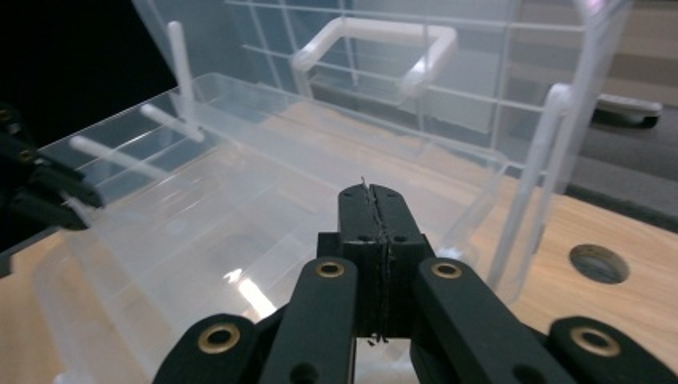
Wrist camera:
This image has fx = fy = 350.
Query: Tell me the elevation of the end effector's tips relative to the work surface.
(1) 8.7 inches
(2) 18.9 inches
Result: 1
